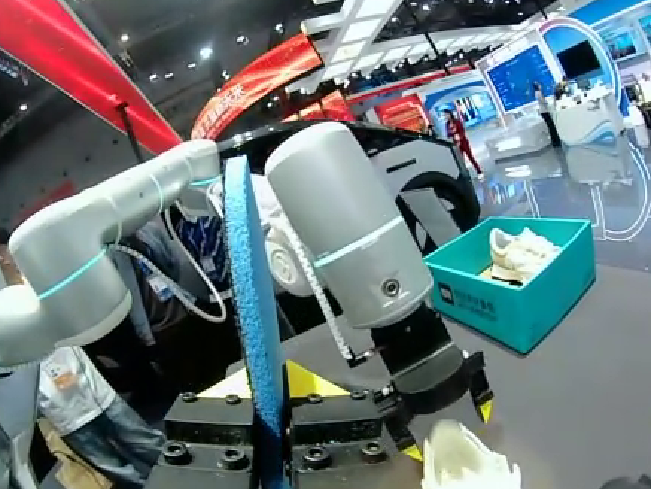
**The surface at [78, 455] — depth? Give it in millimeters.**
about 824 mm

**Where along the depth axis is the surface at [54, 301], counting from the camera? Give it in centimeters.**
about 26.8 cm

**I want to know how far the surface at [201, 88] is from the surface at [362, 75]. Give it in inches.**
about 149.7 in

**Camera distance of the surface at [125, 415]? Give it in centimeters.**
about 107.2 cm

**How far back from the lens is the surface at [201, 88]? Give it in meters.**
about 5.959 m

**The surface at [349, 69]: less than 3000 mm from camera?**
nope

